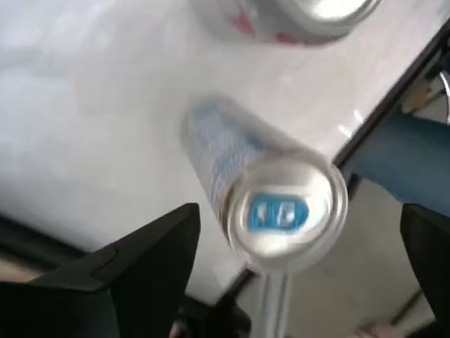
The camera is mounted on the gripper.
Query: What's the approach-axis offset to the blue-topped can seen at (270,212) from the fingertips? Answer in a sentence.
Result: Measured along the approach axis, the fingertips are short of the blue-topped can seen at (270,212) by 0.5 inches.
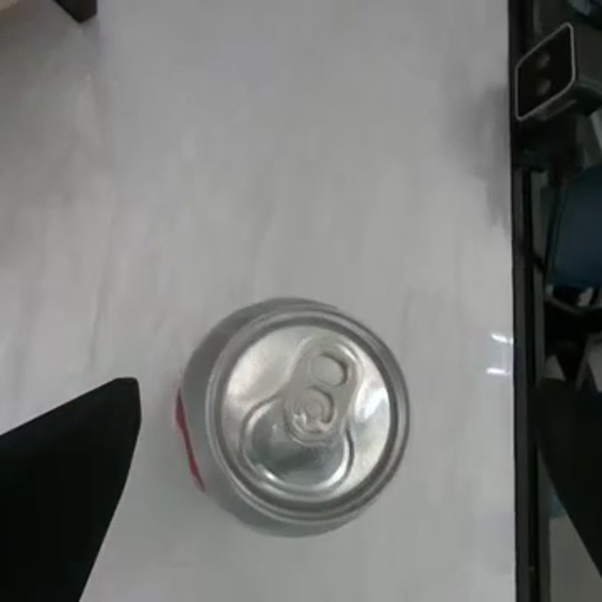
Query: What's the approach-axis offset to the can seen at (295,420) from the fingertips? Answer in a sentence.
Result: Measured along the approach axis, the fingertips are short of the can seen at (295,420) by 0.6 inches.
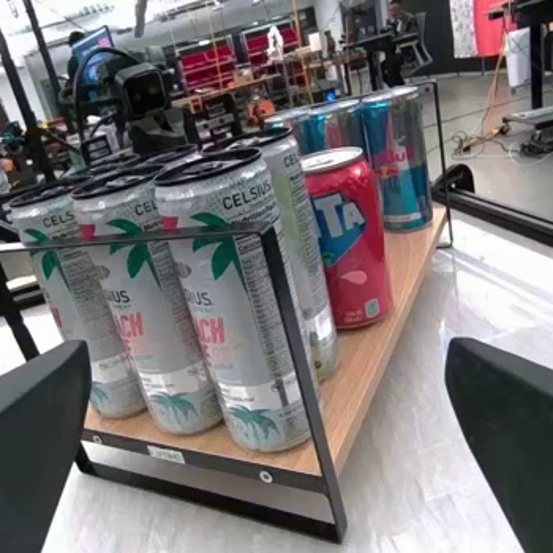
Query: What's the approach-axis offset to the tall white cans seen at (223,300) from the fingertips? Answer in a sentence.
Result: Measured along the approach axis, the fingertips are short of the tall white cans seen at (223,300) by 5.0 inches.
